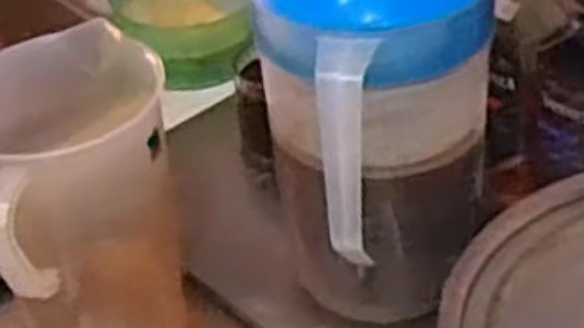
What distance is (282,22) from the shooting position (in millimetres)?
667

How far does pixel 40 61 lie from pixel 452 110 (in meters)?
0.29

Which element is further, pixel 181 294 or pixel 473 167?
pixel 181 294

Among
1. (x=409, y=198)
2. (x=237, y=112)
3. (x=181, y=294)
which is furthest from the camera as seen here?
(x=237, y=112)

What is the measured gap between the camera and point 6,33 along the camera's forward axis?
1341 millimetres

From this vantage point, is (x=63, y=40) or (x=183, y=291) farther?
(x=183, y=291)

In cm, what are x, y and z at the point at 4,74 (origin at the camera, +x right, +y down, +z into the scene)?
(-19.8, -6.1, 74.2)

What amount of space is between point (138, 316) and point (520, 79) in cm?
33.9

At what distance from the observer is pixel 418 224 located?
0.77m

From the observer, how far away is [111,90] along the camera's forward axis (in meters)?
0.79

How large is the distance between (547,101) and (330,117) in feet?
0.84

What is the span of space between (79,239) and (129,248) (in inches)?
1.80

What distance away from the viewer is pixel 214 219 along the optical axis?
3.192 feet

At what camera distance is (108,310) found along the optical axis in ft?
2.66

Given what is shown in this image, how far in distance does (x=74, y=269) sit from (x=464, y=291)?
30.9 centimetres

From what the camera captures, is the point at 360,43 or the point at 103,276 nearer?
the point at 360,43

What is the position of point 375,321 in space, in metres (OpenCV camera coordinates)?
(0.060, 0.113, 0.796)

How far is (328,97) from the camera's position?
0.62m

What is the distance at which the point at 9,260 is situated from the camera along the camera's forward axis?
2.194ft

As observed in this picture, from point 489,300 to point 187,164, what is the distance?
421mm

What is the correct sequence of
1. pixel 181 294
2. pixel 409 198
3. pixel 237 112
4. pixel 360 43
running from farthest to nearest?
1. pixel 237 112
2. pixel 181 294
3. pixel 409 198
4. pixel 360 43

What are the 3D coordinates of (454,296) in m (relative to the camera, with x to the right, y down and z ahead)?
(0.086, 0.070, 0.590)

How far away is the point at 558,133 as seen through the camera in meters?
0.82
